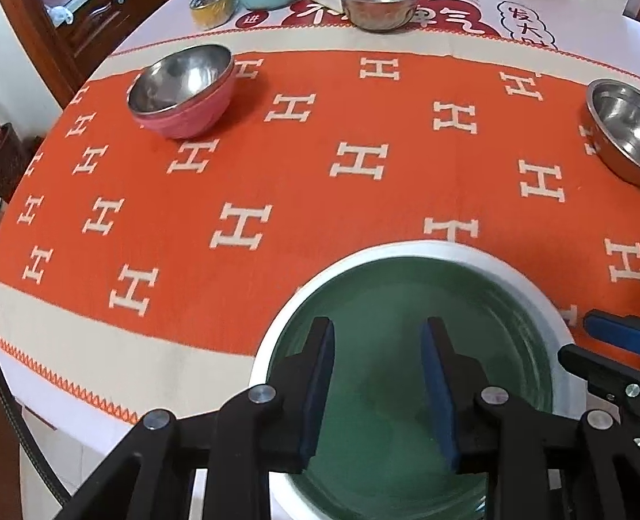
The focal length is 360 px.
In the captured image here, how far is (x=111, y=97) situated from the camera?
1.434 ft

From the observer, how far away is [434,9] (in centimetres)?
43.6

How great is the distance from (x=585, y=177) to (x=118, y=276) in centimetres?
46.0

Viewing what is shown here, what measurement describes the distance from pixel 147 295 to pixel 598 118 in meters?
0.45

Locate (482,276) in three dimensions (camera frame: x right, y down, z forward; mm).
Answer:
(100, 11, 204)

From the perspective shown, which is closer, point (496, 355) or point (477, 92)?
point (496, 355)

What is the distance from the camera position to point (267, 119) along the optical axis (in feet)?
1.16

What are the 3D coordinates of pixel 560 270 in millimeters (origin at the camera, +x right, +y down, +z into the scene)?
(192, 11, 239)

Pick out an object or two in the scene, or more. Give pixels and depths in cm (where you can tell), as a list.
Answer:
- white plate (433,248)
- small yellow tin (212,5): 44.6 cm
- green plate (376,298): 20.7 cm

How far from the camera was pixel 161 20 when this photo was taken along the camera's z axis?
548 mm

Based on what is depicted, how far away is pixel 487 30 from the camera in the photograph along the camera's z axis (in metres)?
0.40

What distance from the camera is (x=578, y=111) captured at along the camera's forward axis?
30.9 centimetres

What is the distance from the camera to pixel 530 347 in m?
0.19

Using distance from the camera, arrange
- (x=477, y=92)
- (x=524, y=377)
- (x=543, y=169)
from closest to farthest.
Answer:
(x=524, y=377) → (x=543, y=169) → (x=477, y=92)

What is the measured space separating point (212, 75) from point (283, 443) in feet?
1.23

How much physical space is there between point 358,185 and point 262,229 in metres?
0.09

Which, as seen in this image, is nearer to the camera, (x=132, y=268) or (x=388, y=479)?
(x=388, y=479)

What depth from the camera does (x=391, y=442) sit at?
0.17 m
